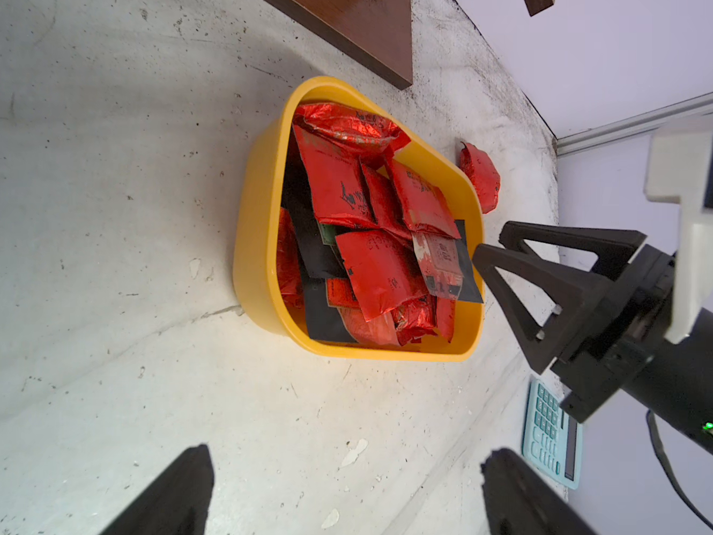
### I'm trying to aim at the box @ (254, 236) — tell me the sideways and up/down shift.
left 5.4 centimeters / up 1.1 centimeters

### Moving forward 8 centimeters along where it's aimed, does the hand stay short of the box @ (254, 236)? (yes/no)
yes

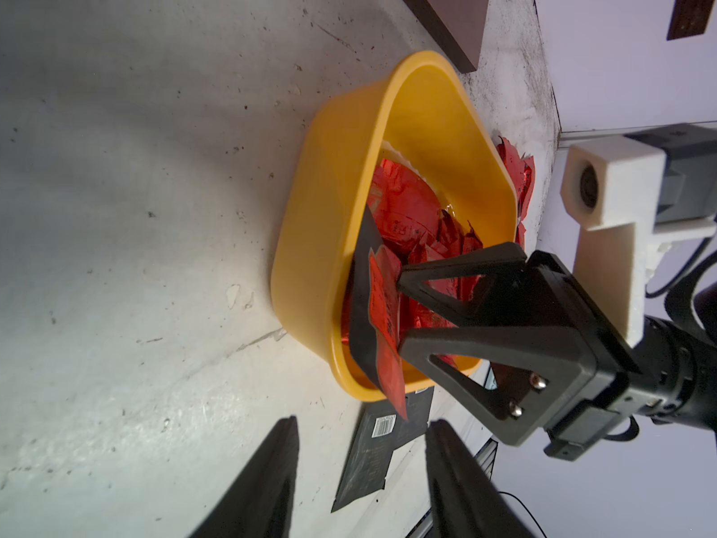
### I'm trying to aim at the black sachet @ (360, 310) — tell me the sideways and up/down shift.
left 0.2 centimeters / up 1.7 centimeters

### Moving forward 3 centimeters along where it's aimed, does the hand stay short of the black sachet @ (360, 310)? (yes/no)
yes

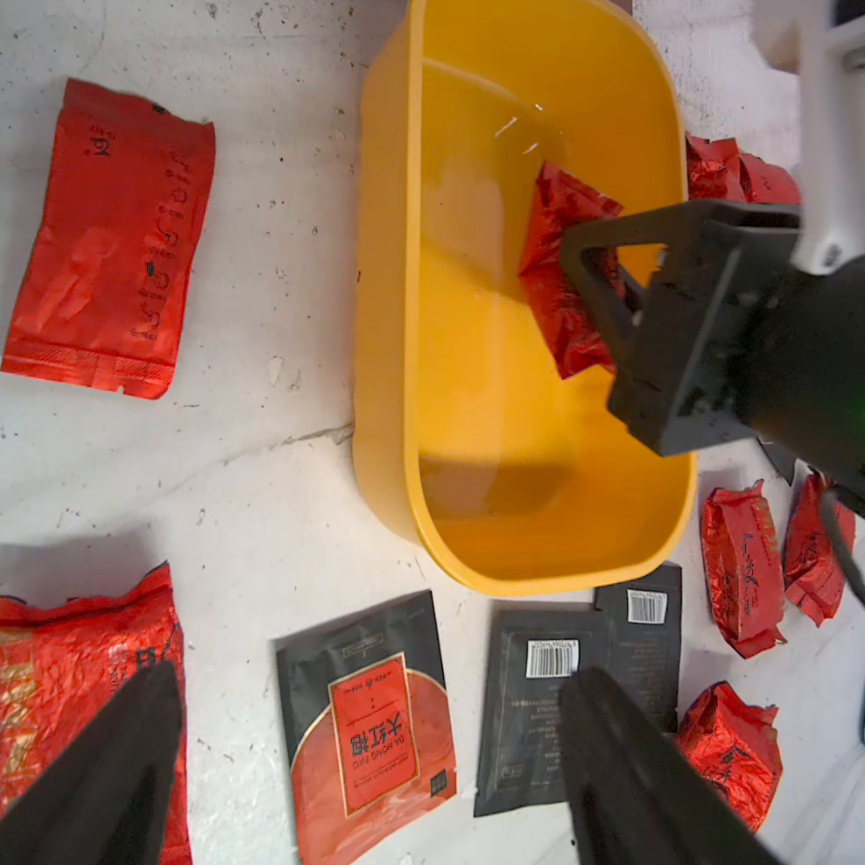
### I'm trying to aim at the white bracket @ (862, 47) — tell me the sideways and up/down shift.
right 12.3 centimeters / up 8.8 centimeters

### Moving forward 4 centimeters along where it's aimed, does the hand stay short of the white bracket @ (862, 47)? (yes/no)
yes

